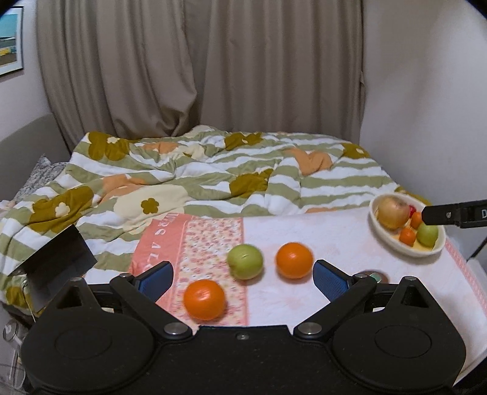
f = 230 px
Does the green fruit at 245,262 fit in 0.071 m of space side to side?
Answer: Yep.
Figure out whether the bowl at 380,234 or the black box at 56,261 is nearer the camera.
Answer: The bowl sits closer.
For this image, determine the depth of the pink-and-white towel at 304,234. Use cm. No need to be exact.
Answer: It's about 41 cm away.
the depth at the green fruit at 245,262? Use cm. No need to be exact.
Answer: Somewhere near 32 cm.
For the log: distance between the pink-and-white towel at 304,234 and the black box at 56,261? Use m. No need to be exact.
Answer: Estimated: 0.78 m.
